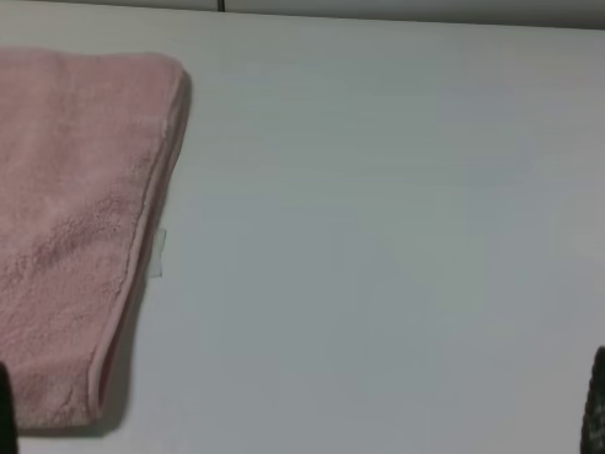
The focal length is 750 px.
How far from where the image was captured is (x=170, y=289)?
17.99 inches

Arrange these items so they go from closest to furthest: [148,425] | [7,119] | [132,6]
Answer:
1. [148,425]
2. [7,119]
3. [132,6]

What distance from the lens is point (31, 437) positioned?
15.34 inches

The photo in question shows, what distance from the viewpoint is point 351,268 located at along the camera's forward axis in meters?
0.479

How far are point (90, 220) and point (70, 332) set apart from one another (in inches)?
3.33

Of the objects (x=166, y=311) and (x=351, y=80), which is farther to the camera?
(x=351, y=80)

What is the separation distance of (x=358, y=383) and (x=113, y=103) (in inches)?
11.07

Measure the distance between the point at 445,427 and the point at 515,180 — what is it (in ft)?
0.694

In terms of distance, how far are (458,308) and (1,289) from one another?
0.272 m

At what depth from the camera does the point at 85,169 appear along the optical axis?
1.648ft

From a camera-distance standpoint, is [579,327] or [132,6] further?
[132,6]

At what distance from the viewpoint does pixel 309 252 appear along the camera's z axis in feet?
1.590

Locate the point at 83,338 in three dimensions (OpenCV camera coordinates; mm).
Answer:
(-120, 61, 410)

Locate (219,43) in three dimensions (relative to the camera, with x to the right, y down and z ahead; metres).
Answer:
(-0.072, -0.159, 0.645)

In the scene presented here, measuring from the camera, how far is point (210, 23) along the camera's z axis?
26.19 inches

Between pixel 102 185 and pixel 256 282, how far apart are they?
12.3 cm

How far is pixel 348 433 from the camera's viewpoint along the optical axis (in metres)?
0.403

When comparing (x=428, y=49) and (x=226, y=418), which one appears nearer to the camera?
(x=226, y=418)

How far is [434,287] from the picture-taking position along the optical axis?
0.474 m

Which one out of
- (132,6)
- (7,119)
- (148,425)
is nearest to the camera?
(148,425)

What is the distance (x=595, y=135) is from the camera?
586 mm

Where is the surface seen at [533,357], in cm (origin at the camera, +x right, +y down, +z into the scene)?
(13.4, 7.6, 44.4)

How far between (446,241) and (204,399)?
0.194m
